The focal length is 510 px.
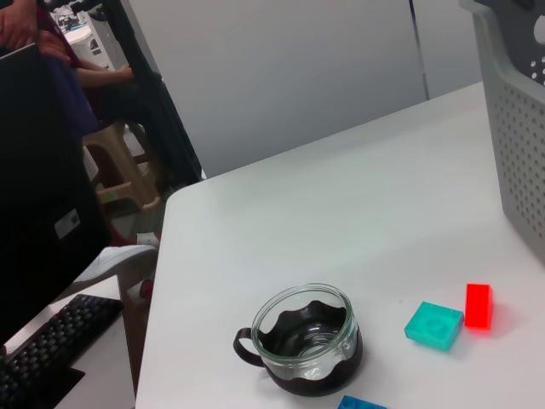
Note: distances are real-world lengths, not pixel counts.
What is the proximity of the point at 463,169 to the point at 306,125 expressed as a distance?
1.067 feet

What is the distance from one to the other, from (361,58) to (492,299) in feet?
1.59

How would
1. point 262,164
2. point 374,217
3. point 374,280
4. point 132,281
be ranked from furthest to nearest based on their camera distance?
point 132,281
point 262,164
point 374,217
point 374,280

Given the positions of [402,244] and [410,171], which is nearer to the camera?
[402,244]

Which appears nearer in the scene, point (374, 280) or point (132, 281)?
point (374, 280)

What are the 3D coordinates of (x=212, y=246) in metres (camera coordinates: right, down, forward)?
(-0.074, 0.044, 0.582)

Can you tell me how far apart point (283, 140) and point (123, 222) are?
1.76 m

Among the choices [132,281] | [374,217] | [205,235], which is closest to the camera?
[374,217]

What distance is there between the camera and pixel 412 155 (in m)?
0.61

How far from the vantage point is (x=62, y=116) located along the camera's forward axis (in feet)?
2.62

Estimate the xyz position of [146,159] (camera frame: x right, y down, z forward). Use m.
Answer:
(-0.667, -0.244, 2.624)

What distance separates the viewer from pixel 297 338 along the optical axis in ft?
1.30

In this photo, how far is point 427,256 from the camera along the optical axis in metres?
0.45

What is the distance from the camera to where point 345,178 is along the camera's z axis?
61.2cm

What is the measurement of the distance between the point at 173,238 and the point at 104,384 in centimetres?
27.7

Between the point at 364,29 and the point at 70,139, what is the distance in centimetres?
48.1

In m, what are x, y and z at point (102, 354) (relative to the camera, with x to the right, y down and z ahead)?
(-0.272, 0.228, 0.810)

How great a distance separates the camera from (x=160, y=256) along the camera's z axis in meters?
0.60

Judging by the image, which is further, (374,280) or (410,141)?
(410,141)

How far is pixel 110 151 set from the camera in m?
2.34

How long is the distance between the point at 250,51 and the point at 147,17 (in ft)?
0.49

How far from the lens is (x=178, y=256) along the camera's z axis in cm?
58.5

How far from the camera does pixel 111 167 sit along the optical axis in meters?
2.45
